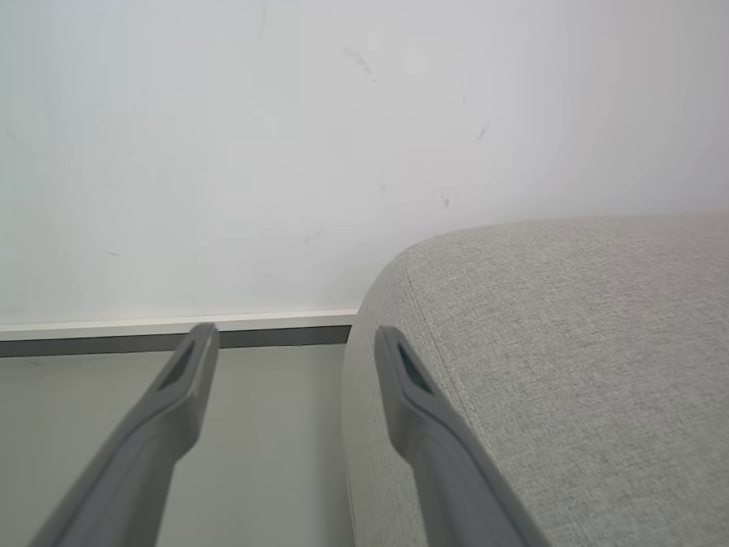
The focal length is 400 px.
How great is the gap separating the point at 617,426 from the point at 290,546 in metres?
0.38

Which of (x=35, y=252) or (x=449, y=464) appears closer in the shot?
(x=449, y=464)

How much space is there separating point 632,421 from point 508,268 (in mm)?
119

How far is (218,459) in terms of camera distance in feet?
1.60

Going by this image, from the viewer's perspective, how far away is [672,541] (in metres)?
0.14

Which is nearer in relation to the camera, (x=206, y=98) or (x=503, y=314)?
(x=503, y=314)

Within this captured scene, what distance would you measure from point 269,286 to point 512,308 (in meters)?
0.43

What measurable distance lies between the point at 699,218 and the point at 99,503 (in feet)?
1.27

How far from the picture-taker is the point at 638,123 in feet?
1.84

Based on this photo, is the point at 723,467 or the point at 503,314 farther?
the point at 503,314

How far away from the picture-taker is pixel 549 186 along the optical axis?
595mm

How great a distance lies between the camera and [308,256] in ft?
1.95

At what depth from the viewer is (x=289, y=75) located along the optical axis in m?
0.46

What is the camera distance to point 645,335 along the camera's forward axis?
212mm

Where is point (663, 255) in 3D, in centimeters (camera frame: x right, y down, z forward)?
(18.2, -1.0, 27.1)

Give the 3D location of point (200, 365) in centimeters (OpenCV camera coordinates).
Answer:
(-3.8, 2.1, 8.7)

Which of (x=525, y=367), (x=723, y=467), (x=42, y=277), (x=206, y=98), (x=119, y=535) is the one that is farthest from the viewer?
(x=42, y=277)

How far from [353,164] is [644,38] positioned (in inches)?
13.78

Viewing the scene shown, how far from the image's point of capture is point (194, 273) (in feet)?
1.89

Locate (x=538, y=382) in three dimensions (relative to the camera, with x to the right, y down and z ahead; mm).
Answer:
(83, 52, 201)

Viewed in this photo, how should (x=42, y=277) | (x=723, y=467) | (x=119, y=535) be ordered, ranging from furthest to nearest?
(x=42, y=277) > (x=723, y=467) > (x=119, y=535)

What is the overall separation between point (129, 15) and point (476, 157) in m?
0.43

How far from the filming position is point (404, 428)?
84 mm
